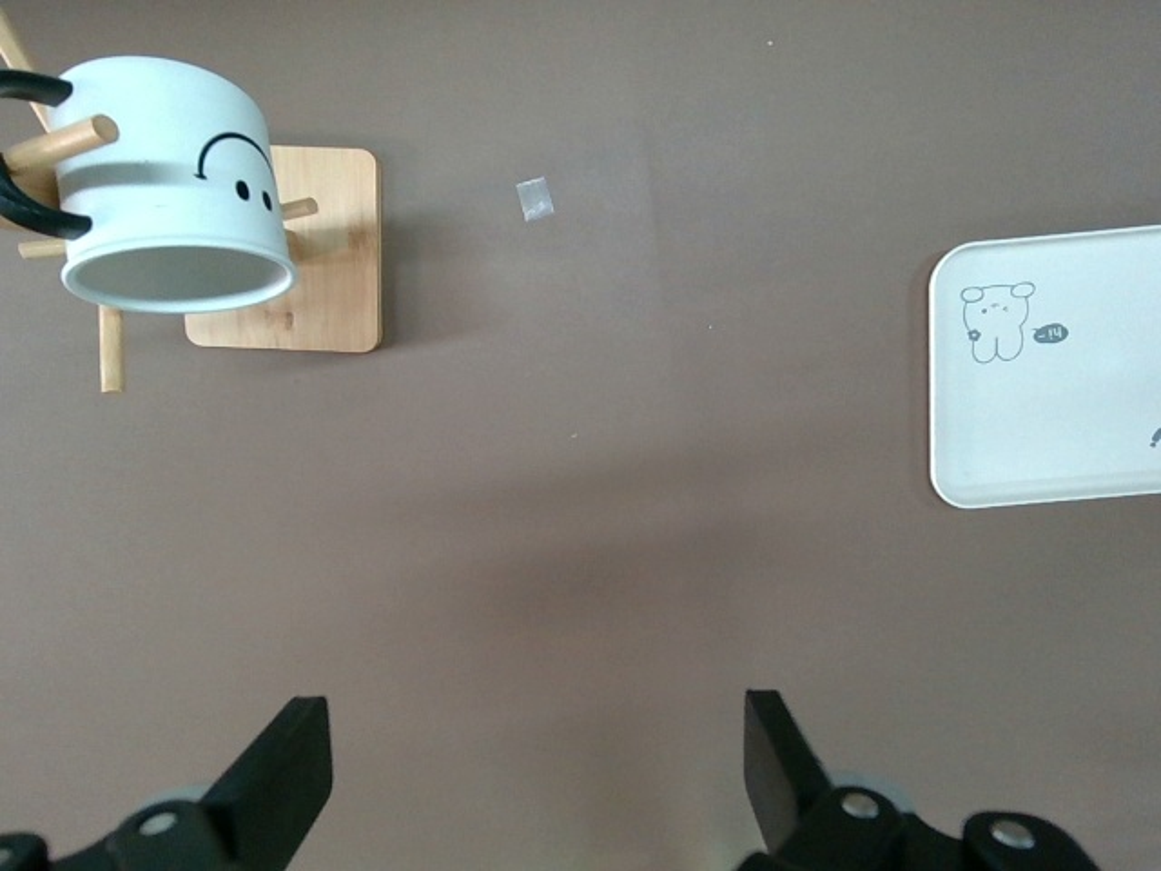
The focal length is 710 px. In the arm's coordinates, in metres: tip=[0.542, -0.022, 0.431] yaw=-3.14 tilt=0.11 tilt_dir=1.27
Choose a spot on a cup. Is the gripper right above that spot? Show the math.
Cup: at (167, 216)
Going straight down, the gripper lands at: (592, 415)
Gap right in the image ≈ -0.165 m
Gap up in the image ≈ 0.131 m
Image right, in the arm's axes = (cos(yaw), sin(yaw)) = (cos(-3.14), sin(-3.14)) = (-1.000, -0.002)
Image up, in the arm's axes = (-sin(yaw), cos(yaw)) = (0.002, -1.000)
Move = gap right * image right + gap up * image up = -0.165 * (-1.000, -0.002) + 0.131 * (0.002, -1.000) = (0.165, -0.131) m
Target = tip + move = (0.542, -0.022) + (0.165, -0.131) = (0.707, -0.153) m
Distance to move = sqrt(0.165^2 + (-0.131)^2) = 0.211 m
Lined up (within 0.02 m)? 0.211 >= 0.02, so no
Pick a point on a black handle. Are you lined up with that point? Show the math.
Black handle: at (66, 222)
Going straight down, the gripper lands at: (592, 415)
Gap right in the image ≈ -0.200 m
Gap up in the image ≈ 0.129 m
Image right, in the arm's axes = (cos(yaw), sin(yaw)) = (cos(-3.14), sin(-3.14)) = (-1.000, -0.002)
Image up, in the arm's axes = (-sin(yaw), cos(yaw)) = (0.002, -1.000)
Move = gap right * image right + gap up * image up = -0.200 * (-1.000, -0.002) + 0.129 * (0.002, -1.000) = (0.200, -0.129) m
Target = tip + move = (0.542, -0.022) + (0.200, -0.129) = (0.742, -0.151) m
Distance to move = sqrt(0.200^2 + (-0.129)^2) = 0.238 m
Lined up (within 0.02 m)? 0.238 >= 0.02, so no
